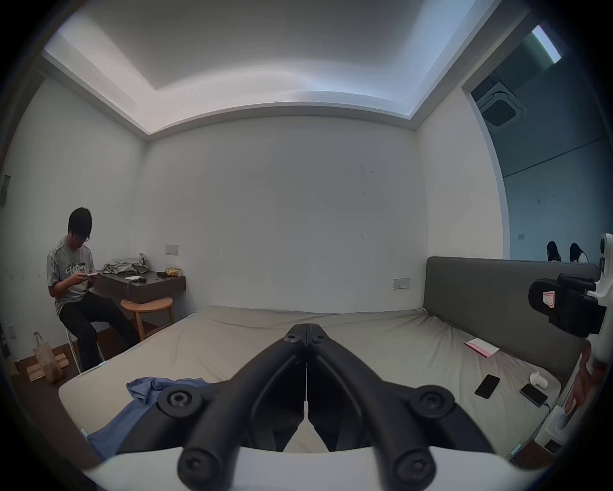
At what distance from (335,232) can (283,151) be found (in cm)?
87.3

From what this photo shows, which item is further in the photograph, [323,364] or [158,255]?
[158,255]

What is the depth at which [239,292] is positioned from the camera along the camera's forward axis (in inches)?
57.95

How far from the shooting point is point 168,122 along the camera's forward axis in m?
1.447

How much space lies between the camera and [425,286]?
1420 millimetres

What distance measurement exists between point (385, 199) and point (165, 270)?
2120 mm

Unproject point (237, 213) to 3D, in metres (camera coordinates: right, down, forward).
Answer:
(-0.605, -0.285, 1.493)

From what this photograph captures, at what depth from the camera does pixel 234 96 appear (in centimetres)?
142.4

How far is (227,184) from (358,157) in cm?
122.6

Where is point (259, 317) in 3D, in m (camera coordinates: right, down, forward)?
(-0.362, 0.547, 1.299)

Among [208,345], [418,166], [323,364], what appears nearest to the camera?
[323,364]

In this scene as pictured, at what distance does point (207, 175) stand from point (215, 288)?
3.516ft

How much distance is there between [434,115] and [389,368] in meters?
2.027

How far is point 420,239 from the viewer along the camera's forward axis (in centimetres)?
146.9

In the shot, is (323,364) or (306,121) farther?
(306,121)

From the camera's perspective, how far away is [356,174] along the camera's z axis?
149.4cm

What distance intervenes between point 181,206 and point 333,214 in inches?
57.84

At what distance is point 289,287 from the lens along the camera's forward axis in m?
1.470

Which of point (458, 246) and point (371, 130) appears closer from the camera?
point (458, 246)

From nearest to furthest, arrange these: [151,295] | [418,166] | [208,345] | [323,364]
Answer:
1. [323,364]
2. [208,345]
3. [151,295]
4. [418,166]

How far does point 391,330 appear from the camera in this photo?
1.065 meters

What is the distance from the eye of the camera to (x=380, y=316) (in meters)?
1.330

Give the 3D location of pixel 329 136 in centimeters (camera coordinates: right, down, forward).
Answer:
(21.5, -103.1, 150.7)
